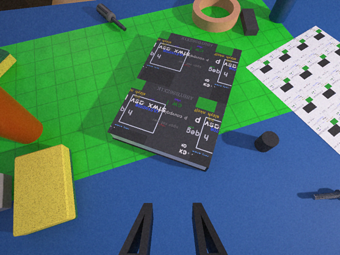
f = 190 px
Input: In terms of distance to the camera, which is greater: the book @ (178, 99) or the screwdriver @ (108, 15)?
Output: the screwdriver
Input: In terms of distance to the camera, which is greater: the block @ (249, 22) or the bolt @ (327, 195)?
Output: the block
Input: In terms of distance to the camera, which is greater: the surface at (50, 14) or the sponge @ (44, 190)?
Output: the surface at (50, 14)
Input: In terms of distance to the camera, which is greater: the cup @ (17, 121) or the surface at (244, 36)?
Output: the surface at (244, 36)
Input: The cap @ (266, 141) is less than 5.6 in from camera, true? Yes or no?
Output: no
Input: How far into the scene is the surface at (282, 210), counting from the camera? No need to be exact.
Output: approximately 27 cm
